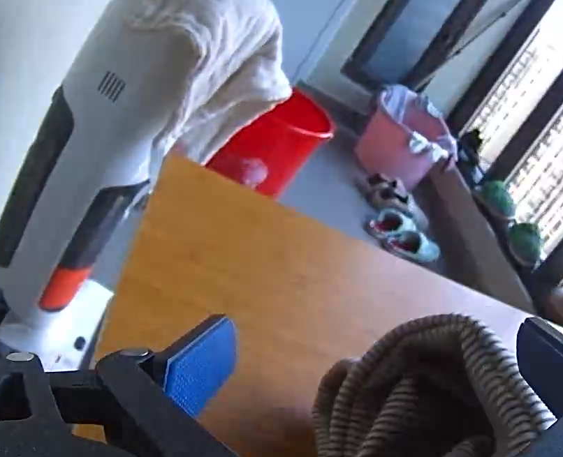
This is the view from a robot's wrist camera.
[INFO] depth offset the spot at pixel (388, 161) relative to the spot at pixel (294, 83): -0.43 m
